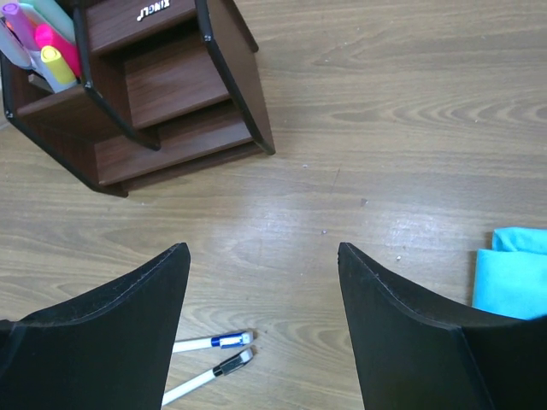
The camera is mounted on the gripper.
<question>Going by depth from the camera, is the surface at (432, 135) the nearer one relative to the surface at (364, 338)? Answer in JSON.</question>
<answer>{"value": false}</answer>
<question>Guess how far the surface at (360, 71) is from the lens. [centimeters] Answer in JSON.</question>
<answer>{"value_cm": 33.4}</answer>
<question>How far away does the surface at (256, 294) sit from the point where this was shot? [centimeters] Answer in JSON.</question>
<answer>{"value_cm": 32.6}</answer>
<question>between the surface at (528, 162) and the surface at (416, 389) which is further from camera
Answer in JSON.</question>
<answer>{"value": "surface at (528, 162)"}</answer>
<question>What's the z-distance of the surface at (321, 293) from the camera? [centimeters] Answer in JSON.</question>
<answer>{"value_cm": 31.0}</answer>
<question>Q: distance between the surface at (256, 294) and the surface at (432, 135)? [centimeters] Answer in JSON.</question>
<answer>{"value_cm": 22.3}</answer>
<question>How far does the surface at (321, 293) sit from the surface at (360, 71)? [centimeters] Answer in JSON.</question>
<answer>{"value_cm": 22.1}</answer>
